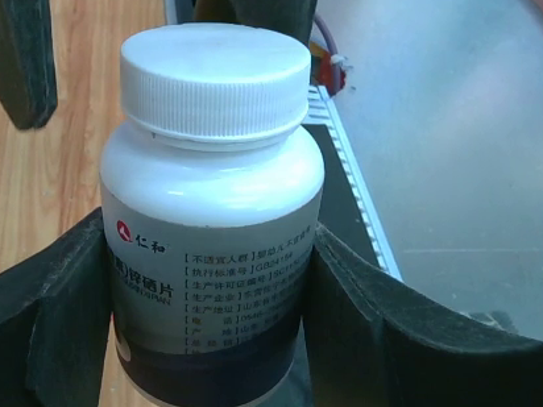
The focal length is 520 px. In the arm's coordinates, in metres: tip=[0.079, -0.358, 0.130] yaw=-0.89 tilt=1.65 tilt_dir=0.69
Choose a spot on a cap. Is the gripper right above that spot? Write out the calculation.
Cap: at (218, 83)
Spot straight below the gripper: (209, 225)
Offset right in the picture ≈ -0.012 m
Offset up in the picture ≈ -0.019 m (measured in the arm's xy plane; from this camera angle, the point appears above the landing spot)
Picture right, in the arm's axes = (cos(yaw), sin(yaw)) = (cos(-0.89), sin(-0.89)) = (0.629, -0.777)
Picture up, in the arm's axes = (-sin(yaw), cos(yaw)) = (0.777, 0.629)
Move = offset right × picture right + offset up × picture up = -0.012 × (0.629, -0.777) + (-0.019) × (0.777, 0.629) = (-0.022, -0.003) m
New position = tip + move = (0.079, -0.358) + (-0.022, -0.003) = (0.057, -0.361) m
Length of the move = √((-0.022)² + (-0.003)²) = 0.022 m
Lined up (within 0.02 m)? 0.022 ≥ 0.02, so no
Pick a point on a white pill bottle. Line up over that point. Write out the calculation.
White pill bottle: at (214, 169)
Spot straight below the gripper: (209, 225)
Offset right in the picture ≈ -0.009 m
Offset up in the picture ≈ -0.025 m (measured in the arm's xy plane; from this camera angle, the point appears above the landing spot)
Picture right, in the arm's axes = (cos(yaw), sin(yaw)) = (cos(-0.89), sin(-0.89)) = (0.629, -0.777)
Picture up, in the arm's axes = (-sin(yaw), cos(yaw)) = (0.777, 0.629)
Move = offset right × picture right + offset up × picture up = -0.009 × (0.629, -0.777) + (-0.025) × (0.777, 0.629) = (-0.025, -0.009) m
New position = tip + move = (0.079, -0.358) + (-0.025, -0.009) = (0.054, -0.367) m
Length of the move = √((-0.025)² + (-0.009)²) = 0.027 m
Lined up already (within 0.02 m)? 0.027 ≥ 0.02, so no
